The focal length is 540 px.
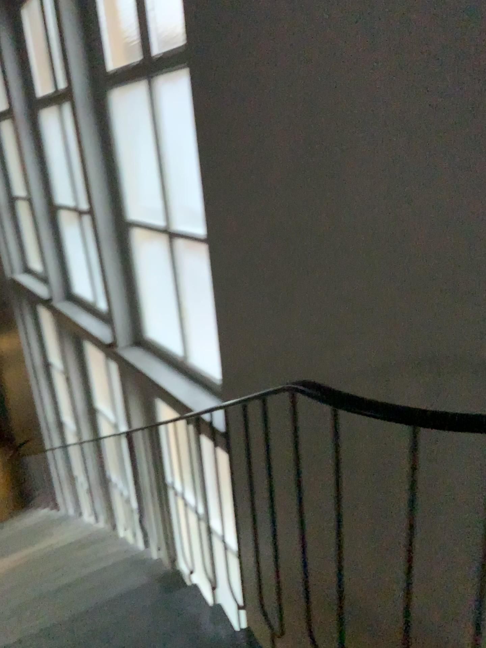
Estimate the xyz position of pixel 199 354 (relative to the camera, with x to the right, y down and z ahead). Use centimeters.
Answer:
(-25, 22, 320)

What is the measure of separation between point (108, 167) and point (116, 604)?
8.48ft

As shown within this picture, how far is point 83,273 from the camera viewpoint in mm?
4098

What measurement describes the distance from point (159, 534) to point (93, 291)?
6.02 ft

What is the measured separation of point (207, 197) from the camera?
2227 millimetres

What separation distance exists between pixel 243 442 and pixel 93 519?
3032 mm

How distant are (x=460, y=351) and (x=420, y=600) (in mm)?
873

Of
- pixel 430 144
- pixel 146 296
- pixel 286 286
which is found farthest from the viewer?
pixel 146 296

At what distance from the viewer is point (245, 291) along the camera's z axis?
2.17m

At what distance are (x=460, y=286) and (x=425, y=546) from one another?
85 cm

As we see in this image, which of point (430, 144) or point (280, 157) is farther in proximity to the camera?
point (280, 157)

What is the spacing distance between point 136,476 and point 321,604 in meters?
1.67

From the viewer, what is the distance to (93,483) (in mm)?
4855

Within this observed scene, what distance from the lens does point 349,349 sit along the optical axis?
1733 millimetres

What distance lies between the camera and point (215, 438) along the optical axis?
260cm

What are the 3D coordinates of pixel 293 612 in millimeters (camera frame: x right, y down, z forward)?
(225, 1289, 2369)

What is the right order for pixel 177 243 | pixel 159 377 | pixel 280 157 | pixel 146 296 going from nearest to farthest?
pixel 280 157
pixel 177 243
pixel 159 377
pixel 146 296

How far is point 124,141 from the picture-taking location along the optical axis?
136 inches

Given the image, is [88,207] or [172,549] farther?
[88,207]

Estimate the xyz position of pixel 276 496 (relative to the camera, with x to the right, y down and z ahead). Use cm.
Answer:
(14, 74, 224)

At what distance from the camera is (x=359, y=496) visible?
6.12ft

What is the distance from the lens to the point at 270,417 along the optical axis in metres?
2.15

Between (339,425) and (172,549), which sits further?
(172,549)
